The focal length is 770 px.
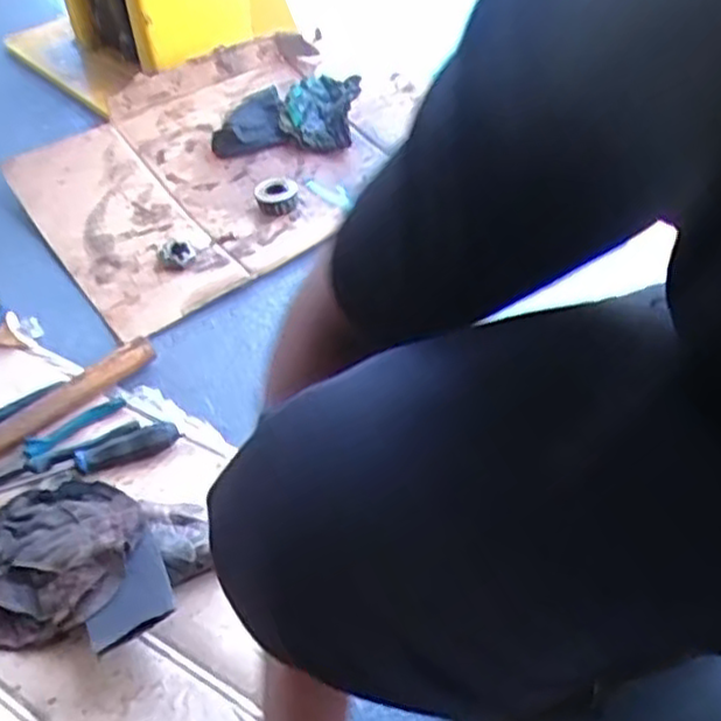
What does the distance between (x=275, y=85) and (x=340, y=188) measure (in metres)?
0.265

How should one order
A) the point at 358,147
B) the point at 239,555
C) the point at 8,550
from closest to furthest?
the point at 239,555 < the point at 8,550 < the point at 358,147

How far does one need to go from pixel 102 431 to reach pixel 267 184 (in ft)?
1.526

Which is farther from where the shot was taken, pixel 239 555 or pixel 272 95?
pixel 272 95

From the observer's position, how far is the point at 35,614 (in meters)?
0.632

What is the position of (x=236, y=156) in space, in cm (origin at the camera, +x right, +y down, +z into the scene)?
(-18.5, -30.3, 114.2)

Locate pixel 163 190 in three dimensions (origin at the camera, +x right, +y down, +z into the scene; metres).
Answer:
(-0.282, -0.243, 1.100)

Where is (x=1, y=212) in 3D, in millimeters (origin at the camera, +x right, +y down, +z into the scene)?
(-509, -209, 1088)

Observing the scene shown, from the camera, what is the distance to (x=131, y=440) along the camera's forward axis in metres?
0.764

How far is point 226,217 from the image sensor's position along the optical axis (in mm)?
1059

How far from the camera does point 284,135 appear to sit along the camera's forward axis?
118.7 cm

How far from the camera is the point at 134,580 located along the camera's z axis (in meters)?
0.645

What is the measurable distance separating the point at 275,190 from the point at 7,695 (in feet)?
2.281

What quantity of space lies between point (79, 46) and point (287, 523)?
5.138ft

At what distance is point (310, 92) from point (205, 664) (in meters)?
0.931

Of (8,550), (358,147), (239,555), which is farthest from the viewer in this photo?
(358,147)

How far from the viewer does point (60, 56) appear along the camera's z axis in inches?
61.71

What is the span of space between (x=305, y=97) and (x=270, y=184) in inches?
9.29

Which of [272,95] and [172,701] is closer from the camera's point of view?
[172,701]

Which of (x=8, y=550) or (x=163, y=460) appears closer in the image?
(x=8, y=550)

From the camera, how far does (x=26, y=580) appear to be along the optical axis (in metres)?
0.647

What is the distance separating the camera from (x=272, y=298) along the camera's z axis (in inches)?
36.88

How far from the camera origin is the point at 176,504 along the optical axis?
2.278 feet
